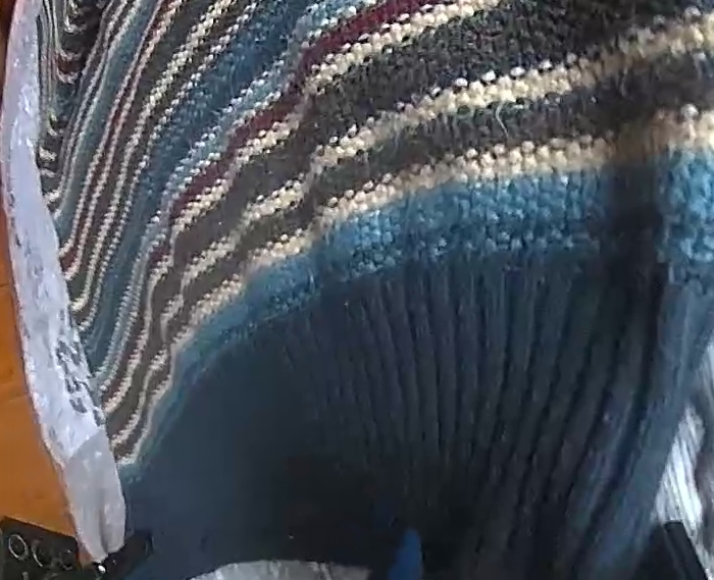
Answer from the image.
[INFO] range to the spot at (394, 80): 6.3 in
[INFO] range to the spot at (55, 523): 70.4 in
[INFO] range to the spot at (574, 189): 4.6 in
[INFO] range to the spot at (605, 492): 4.4 in
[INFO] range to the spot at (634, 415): 4.2 in
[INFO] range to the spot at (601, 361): 4.4 in
